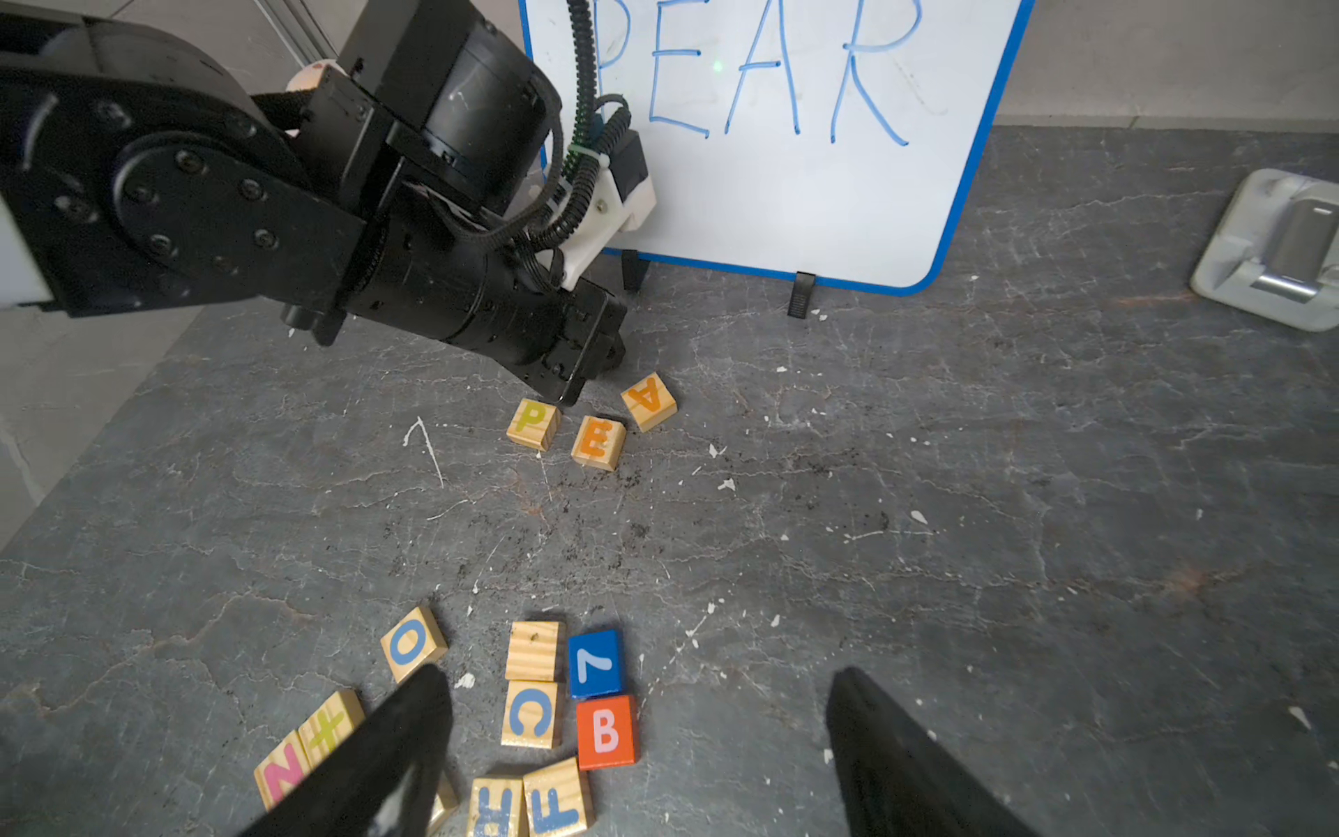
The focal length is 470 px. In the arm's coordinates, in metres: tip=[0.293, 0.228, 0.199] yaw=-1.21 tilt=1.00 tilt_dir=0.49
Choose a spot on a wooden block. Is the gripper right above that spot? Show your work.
Wooden block: pixel (560, 809)
Spot straight below the gripper: (715, 702)
Error right in the image ≈ -0.079 m
Error up in the image ≈ -0.044 m
Image right, in the arm's axes = (cos(yaw), sin(yaw)) = (cos(-1.21), sin(-1.21)) = (0.353, -0.936)
Image up, in the arm's axes = (-sin(yaw), cos(yaw)) = (0.936, 0.353)
Move = error right * image right + error up * image up = -0.079 * (0.353, -0.936) + (-0.044) * (0.936, 0.353) = (-0.069, 0.058) m
New position = tip + move = (0.293, 0.228) + (-0.069, 0.058) = (0.224, 0.286) m
Distance to move = sqrt((-0.069)^2 + 0.058^2) = 0.090 m
Lined up (within 0.02 m)? 0.090 >= 0.02, so no
